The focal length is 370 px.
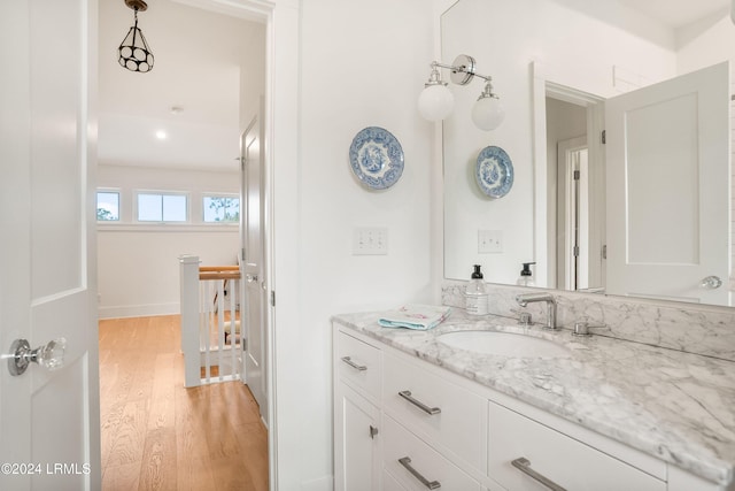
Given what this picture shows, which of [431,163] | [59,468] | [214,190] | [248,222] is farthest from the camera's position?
[214,190]

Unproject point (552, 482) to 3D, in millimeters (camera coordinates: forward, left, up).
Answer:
(661, -330, -420)

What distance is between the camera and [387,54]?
1680 mm

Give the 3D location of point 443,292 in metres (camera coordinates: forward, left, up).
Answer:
(1.75, -0.36, -0.22)

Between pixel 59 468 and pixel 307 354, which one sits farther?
pixel 307 354

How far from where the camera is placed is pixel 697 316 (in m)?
0.93

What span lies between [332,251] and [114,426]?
1.92 metres

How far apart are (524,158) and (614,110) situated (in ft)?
1.25

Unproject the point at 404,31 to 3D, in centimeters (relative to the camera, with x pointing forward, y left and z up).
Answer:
(172, -17, 99)

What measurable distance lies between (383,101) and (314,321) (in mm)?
1008

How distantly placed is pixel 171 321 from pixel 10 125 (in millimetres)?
5404

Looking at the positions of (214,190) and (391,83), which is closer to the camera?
(391,83)

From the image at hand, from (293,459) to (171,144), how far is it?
4.50 m

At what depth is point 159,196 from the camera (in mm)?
6016

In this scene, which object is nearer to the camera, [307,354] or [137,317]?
[307,354]

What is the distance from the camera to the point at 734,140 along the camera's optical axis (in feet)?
2.85

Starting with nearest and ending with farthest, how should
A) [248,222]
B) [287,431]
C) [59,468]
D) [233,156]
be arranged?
[59,468], [287,431], [248,222], [233,156]

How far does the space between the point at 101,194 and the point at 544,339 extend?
21.5 feet

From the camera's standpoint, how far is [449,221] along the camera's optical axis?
68.3 inches

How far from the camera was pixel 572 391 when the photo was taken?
2.29 feet

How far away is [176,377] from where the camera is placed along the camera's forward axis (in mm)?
3164

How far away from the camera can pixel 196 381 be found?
295 centimetres

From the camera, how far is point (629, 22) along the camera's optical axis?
3.61 ft
